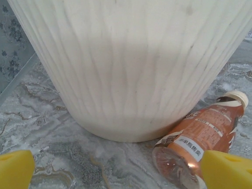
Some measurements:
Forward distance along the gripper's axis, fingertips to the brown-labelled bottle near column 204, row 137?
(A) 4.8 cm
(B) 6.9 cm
(B)

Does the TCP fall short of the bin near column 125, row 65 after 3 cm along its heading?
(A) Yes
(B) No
(A)

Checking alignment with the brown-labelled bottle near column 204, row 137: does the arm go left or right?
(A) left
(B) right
(B)

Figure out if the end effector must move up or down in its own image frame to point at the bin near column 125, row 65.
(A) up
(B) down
(A)

